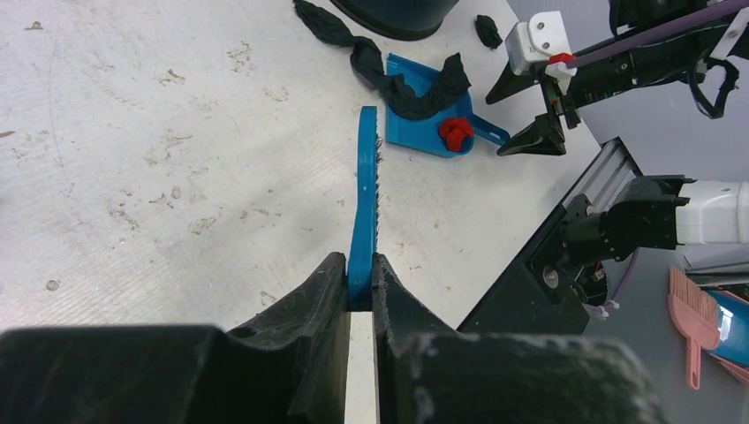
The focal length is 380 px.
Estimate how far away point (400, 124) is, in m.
0.44
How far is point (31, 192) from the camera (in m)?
0.26
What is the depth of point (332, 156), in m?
0.39
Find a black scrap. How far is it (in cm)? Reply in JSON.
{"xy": [414, 108], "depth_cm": 44.5}
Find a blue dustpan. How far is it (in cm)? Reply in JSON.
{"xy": [414, 134], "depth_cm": 45.0}
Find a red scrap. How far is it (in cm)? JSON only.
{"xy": [456, 128], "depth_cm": 45.4}
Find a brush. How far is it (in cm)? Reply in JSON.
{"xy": [692, 306], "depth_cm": 65.5}
